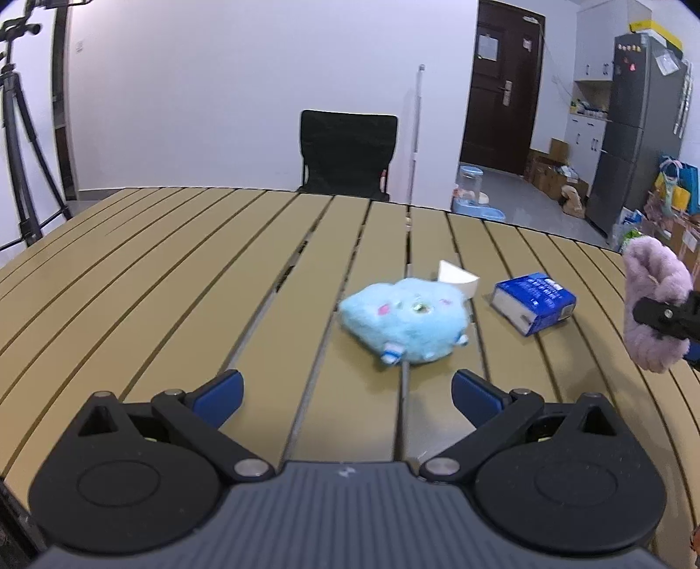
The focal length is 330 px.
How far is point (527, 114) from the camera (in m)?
3.026
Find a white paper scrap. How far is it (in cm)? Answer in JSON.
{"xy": [457, 276], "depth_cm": 28.7}
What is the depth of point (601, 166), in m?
2.052
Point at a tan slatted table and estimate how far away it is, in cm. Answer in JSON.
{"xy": [175, 272], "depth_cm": 30.2}
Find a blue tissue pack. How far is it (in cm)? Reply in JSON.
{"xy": [534, 302], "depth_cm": 24.9}
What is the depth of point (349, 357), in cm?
22.4
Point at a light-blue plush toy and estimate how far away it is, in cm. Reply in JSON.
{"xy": [405, 322], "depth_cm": 20.1}
